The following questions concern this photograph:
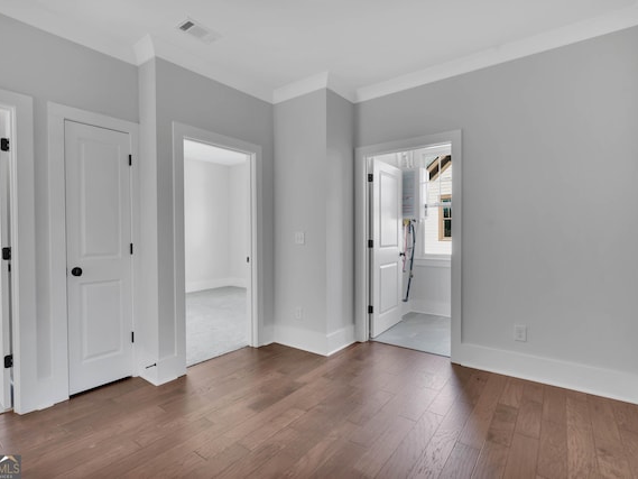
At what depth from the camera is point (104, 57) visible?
8.77 feet

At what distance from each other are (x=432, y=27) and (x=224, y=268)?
6.31 metres

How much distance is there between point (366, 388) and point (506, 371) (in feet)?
3.94

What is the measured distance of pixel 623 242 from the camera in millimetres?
2573

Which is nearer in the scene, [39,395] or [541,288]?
[39,395]

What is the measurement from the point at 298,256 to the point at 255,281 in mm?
513

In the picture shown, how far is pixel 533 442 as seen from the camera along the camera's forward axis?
2.06m

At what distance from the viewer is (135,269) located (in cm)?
288

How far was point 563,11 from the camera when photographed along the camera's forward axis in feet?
8.25

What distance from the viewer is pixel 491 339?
3.08 m

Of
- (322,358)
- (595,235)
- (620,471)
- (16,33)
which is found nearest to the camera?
(620,471)

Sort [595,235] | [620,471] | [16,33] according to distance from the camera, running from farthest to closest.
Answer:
[595,235] > [16,33] > [620,471]

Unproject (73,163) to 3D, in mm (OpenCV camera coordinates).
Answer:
(-1761, -546, 2537)

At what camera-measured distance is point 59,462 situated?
1.82 metres

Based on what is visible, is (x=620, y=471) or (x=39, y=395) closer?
(x=620, y=471)

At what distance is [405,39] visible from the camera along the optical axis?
9.31 ft

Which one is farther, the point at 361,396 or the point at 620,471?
the point at 361,396

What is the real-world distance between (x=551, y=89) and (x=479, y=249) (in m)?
1.33

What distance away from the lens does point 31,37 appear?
2.31m

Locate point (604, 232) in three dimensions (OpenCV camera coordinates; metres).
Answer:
(2.03, -0.05, 2.63)

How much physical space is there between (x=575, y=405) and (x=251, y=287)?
9.09ft

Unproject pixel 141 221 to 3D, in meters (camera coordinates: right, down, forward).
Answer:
(-1.45, -0.15, 2.91)

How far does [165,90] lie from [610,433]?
3.79 m
